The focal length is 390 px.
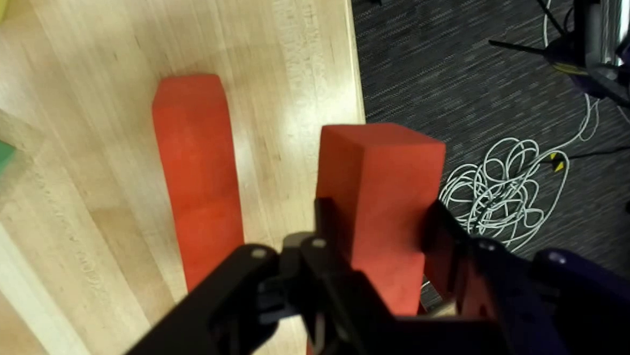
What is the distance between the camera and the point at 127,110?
24.8cm

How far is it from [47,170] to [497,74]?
1535 mm

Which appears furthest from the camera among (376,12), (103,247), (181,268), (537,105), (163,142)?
(537,105)

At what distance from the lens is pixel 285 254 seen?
0.412 ft

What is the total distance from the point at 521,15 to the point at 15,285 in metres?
1.594

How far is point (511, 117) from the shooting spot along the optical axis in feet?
5.158

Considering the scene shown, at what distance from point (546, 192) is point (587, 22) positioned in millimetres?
1560

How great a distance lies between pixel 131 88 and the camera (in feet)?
0.798

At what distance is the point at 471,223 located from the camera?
1748 mm

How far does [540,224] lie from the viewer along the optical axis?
6.152 feet

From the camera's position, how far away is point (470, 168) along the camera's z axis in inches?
63.74

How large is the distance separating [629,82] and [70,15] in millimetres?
611

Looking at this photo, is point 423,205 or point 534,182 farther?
point 534,182

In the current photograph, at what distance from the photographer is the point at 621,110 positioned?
67.37 inches

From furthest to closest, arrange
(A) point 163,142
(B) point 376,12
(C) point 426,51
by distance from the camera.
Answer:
(C) point 426,51
(B) point 376,12
(A) point 163,142

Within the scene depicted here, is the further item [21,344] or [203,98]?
[21,344]

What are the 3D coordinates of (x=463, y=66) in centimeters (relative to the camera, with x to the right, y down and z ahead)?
(53.3, -39.8, 142.0)

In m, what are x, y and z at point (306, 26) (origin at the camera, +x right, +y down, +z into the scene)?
(-0.005, -0.098, 0.256)

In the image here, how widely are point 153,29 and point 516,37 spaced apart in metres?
1.504

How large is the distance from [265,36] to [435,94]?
128.8 centimetres

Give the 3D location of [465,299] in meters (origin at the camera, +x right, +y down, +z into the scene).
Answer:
(0.048, 0.039, 0.126)

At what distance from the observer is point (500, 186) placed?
5.601ft

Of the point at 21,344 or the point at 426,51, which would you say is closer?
the point at 21,344
